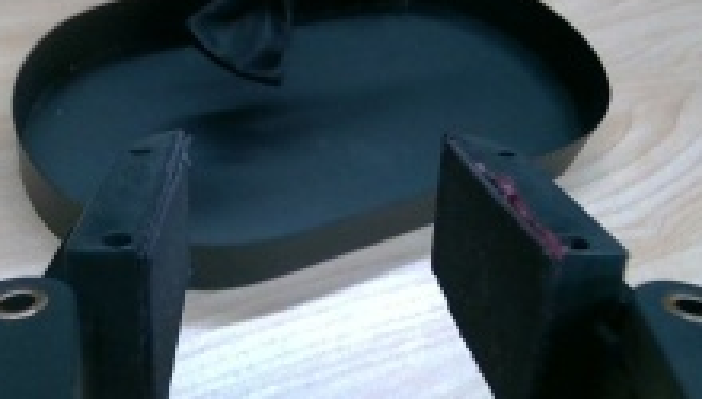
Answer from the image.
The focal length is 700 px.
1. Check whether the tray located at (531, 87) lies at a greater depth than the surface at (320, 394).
Yes
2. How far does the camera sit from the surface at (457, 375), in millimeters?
268 millimeters
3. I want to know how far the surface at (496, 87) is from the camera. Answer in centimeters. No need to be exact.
39 centimeters
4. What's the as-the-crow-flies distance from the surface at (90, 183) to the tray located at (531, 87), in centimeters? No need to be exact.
25 centimeters
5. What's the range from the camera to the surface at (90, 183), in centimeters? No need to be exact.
28 centimeters
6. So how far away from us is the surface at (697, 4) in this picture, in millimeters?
520 millimeters
